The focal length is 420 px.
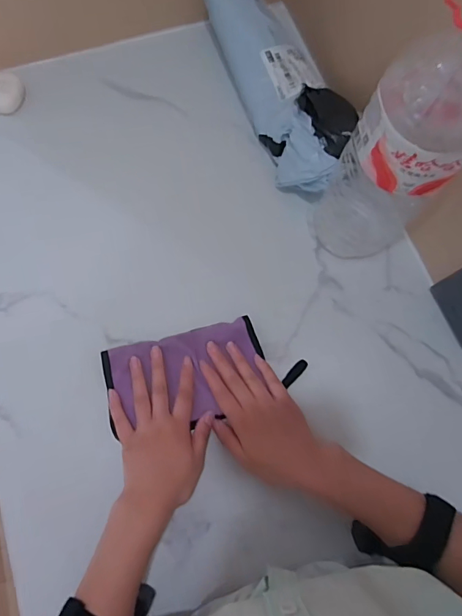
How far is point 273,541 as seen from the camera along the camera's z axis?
1.545 feet

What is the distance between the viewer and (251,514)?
0.481m

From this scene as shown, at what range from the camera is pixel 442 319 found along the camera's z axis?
0.556m

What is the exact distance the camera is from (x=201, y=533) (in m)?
0.472

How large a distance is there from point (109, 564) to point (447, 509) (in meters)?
0.311

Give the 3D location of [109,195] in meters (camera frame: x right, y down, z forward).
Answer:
(-0.178, -0.165, 0.592)

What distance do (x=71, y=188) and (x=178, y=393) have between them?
1.082 ft

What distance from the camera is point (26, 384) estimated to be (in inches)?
19.27

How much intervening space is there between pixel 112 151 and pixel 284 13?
36.8 centimetres

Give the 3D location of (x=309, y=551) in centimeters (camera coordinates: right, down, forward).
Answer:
(8.2, 25.9, 46.6)

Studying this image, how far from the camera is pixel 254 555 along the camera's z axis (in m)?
0.468

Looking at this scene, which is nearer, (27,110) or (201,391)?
(201,391)

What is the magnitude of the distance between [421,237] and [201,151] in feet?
1.055

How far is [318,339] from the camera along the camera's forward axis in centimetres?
53.7

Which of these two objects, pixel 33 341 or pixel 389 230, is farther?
pixel 389 230

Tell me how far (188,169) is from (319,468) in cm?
43.1

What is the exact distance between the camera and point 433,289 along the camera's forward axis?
1.830ft

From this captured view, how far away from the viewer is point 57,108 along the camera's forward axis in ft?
1.920

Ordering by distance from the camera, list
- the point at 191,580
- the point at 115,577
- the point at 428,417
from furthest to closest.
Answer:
the point at 428,417, the point at 191,580, the point at 115,577

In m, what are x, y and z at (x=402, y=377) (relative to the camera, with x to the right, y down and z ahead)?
(0.210, 0.084, 0.540)

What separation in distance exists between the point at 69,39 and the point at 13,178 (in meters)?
0.215

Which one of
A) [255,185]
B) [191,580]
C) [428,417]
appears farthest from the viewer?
[255,185]

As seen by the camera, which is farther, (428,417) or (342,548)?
(428,417)
